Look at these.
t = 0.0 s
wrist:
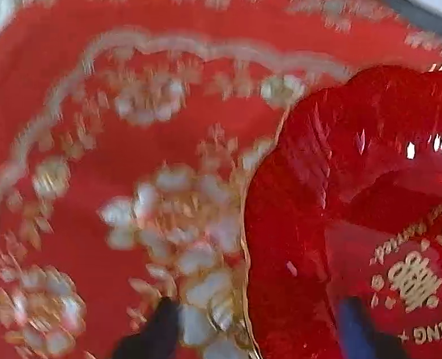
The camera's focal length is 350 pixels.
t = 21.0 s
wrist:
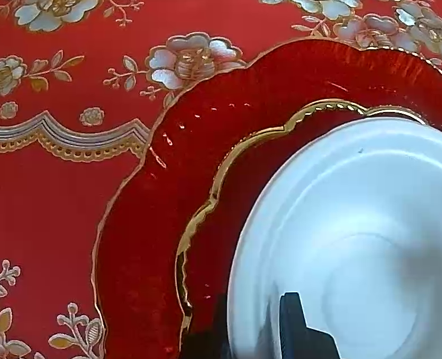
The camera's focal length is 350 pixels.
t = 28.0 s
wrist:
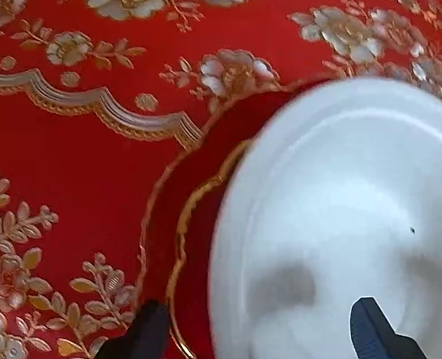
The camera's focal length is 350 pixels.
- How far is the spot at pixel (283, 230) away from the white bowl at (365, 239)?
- 4.4 cm.
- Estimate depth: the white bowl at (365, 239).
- 14.7 cm.
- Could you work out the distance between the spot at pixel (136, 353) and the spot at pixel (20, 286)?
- 10.3 cm.
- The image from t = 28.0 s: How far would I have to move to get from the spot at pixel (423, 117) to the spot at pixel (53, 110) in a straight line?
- 18.7 cm.
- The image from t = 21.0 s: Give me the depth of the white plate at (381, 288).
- 13.6 cm.
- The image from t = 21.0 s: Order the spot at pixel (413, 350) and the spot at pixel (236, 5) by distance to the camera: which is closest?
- The spot at pixel (413, 350).
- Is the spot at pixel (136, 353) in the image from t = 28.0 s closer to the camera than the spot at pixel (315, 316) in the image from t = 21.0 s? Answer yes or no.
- Yes.
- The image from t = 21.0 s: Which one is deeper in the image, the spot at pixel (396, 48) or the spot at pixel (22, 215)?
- The spot at pixel (396, 48).
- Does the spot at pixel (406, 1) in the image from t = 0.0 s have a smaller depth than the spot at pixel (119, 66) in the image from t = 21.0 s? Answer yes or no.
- No.
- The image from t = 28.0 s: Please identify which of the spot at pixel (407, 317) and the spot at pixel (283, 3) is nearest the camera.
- The spot at pixel (407, 317).
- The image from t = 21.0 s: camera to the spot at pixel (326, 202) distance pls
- 12.6 cm.
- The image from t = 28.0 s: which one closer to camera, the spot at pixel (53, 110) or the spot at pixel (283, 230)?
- The spot at pixel (283, 230).
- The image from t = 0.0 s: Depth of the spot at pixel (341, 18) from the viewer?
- 25.4 cm.
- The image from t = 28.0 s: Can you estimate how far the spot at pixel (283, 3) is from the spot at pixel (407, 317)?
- 22.7 cm.
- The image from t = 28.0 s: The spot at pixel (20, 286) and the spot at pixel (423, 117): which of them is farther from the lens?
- The spot at pixel (20, 286).
